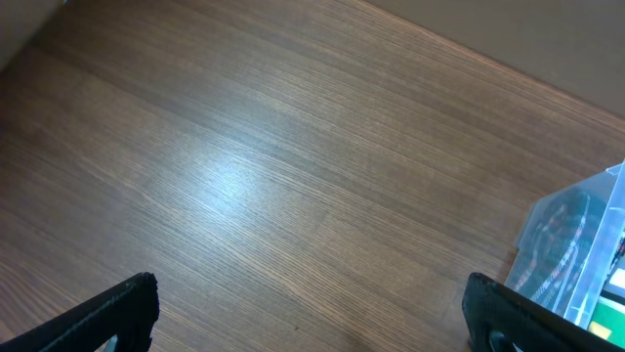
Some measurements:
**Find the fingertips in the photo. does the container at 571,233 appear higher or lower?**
higher

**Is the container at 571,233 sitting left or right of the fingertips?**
right

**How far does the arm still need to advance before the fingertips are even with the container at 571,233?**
approx. 5.9in

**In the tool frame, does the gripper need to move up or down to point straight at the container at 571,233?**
down

